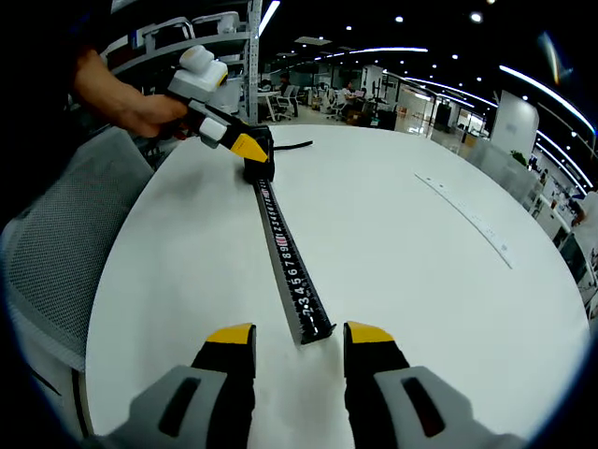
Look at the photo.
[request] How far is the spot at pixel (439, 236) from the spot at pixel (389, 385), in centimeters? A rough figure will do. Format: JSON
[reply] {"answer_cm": 25}
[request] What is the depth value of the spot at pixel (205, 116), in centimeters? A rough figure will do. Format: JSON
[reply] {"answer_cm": 20}
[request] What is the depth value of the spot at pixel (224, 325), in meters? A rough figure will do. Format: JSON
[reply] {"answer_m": 0.14}
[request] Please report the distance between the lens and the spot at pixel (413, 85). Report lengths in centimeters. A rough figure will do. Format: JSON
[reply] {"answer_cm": 410}
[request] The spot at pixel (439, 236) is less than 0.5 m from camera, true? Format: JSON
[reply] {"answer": true}
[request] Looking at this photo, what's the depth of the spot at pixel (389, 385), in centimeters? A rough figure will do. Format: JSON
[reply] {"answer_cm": 5}
